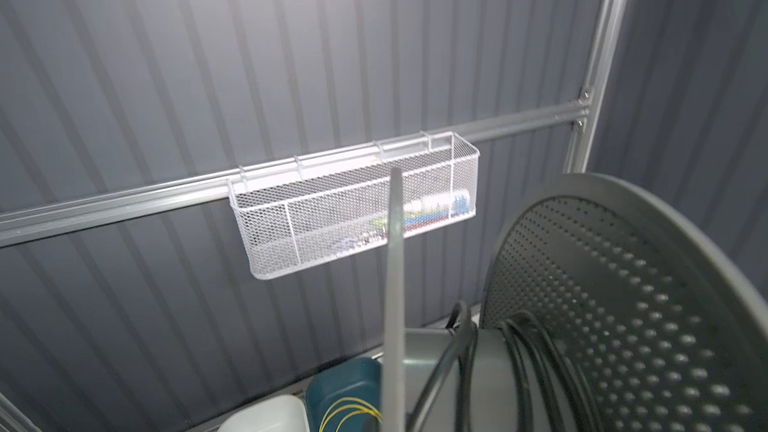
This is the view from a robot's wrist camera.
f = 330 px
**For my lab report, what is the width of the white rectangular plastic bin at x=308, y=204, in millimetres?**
~165 mm

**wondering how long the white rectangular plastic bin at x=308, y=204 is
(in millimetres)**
~375 mm

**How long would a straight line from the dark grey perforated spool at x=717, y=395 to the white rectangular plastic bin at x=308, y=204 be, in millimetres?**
~427 mm

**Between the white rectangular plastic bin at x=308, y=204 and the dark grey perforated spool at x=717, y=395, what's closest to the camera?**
the dark grey perforated spool

